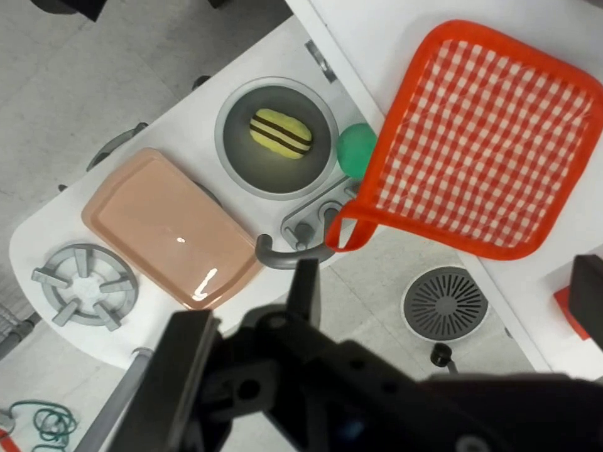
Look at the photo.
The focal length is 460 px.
- Do you know how wide the red-checked pot holder near (484,141) is? (in millimeters) Return JSON.
- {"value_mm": 104}
- need distance the red-checked pot holder near (484,141) to the sink near (233,164)
(in millimeters) Return JSON.
- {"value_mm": 454}
